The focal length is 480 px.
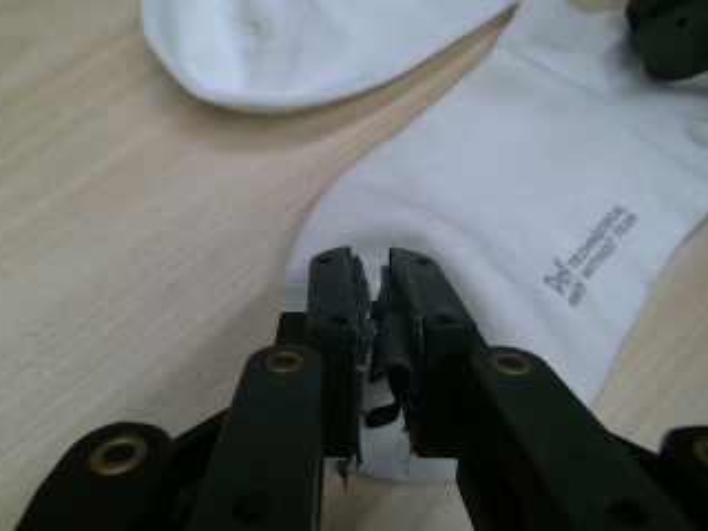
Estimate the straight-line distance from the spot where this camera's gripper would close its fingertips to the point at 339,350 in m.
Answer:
0.043

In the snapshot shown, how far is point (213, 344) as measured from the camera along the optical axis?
0.362 ft

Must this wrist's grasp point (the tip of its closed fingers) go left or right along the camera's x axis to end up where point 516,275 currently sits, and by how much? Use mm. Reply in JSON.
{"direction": "right", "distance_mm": 40}

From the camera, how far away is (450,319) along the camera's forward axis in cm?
7.5

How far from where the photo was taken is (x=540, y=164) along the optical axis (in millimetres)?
148

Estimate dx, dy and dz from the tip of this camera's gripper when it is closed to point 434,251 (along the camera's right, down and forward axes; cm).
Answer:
(1.6, -1.1, 0.3)

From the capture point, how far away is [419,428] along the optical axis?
74 mm

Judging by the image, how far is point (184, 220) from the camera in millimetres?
121

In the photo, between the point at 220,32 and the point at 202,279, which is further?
the point at 220,32

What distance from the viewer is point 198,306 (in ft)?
0.371

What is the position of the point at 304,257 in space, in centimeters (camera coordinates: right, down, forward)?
(-1.3, -0.2, 12.1)

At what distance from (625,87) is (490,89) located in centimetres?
5.1

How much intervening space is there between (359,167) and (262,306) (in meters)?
0.049

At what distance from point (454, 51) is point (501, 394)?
5.23 inches

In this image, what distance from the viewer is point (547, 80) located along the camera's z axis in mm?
162

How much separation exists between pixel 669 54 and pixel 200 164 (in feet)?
0.471

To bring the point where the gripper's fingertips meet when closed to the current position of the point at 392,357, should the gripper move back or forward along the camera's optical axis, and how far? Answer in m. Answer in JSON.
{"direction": "back", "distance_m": 0.034}

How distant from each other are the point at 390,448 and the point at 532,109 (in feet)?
0.374

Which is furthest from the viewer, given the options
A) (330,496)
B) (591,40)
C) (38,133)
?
(591,40)

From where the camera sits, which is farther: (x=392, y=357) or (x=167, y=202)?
(x=167, y=202)

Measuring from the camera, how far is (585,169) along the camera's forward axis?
15.0cm

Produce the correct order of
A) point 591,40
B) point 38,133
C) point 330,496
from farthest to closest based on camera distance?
point 591,40
point 38,133
point 330,496

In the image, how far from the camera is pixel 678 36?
0.476ft

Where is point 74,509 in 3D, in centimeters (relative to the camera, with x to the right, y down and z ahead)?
(-2.9, 2.5, 4.8)

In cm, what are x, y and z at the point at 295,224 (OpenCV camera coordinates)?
(-1.6, -1.1, 12.6)

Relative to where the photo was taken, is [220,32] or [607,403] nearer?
[607,403]

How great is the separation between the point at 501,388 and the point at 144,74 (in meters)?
0.129
